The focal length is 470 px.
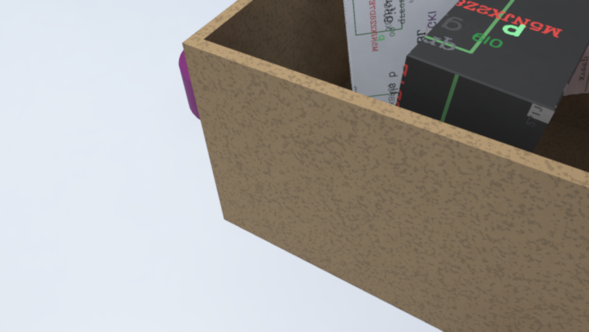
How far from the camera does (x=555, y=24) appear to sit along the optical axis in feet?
0.830

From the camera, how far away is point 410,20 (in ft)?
0.939

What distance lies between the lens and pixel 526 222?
219 mm

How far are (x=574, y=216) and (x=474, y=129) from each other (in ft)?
0.196

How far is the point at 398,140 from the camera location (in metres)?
0.228

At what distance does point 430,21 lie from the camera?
0.938 ft

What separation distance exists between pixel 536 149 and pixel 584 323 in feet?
0.730

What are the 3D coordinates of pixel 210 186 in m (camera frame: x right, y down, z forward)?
(-0.074, 0.018, 0.418)

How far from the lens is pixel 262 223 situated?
0.361m

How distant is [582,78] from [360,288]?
0.204 metres

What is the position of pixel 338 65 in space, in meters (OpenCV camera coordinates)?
(0.044, -0.099, 0.466)

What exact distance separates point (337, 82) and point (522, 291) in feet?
0.932

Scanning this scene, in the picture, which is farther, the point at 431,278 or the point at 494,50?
the point at 431,278

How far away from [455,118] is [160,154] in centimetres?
29.3

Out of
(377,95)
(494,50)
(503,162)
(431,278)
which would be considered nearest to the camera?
(503,162)

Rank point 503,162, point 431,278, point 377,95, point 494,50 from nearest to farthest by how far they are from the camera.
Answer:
point 503,162
point 494,50
point 431,278
point 377,95

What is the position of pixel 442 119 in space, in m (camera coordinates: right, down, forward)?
(0.076, -0.024, 0.244)

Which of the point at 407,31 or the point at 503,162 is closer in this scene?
the point at 503,162

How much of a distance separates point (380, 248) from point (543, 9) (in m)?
0.166

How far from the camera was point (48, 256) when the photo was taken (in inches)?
14.73

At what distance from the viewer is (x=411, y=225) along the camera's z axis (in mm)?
266

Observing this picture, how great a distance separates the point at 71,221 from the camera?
39.7 cm
